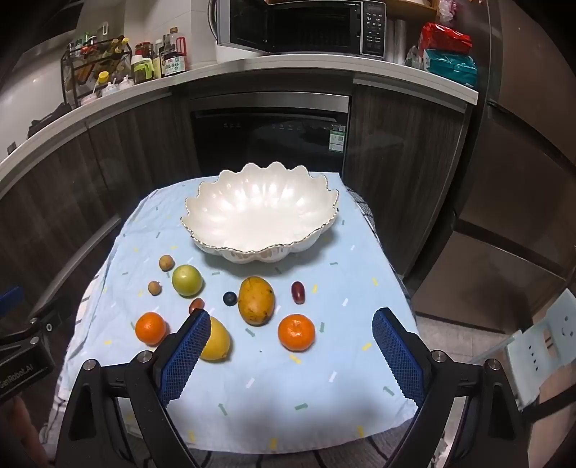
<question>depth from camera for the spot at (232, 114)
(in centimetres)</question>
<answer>61.5</answer>
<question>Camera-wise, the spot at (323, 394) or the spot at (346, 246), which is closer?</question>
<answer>spot at (323, 394)</answer>
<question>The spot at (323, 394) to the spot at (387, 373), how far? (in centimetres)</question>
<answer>8.2</answer>
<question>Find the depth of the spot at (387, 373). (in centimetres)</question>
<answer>22.0</answer>
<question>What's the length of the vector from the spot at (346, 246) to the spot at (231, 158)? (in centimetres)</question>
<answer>58.6</answer>
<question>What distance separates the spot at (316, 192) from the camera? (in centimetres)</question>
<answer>43.1</answer>
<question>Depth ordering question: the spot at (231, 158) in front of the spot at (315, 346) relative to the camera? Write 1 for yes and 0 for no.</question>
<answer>0</answer>
